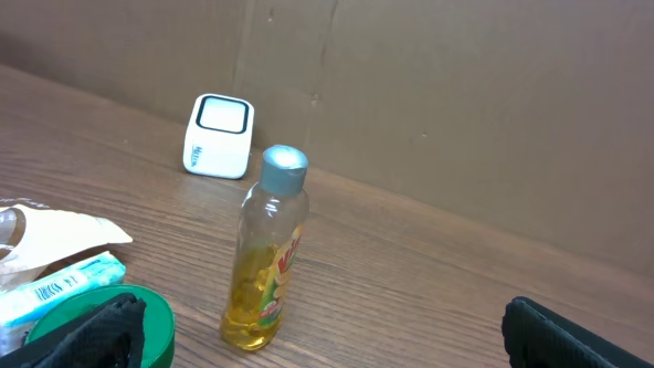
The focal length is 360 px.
> I want to know how far the point at (206, 192) is from the camera. Use a full sentence.
The depth of the point at (206, 192) is 19.1 in.
> does the point at (480, 319) exceed 6.6 in in distance from the camera
yes
> Please tell me the depth of the point at (613, 284) as seen from the camera. Use a full sentence.
From the lens, the point at (613, 284) is about 20.9 in away.
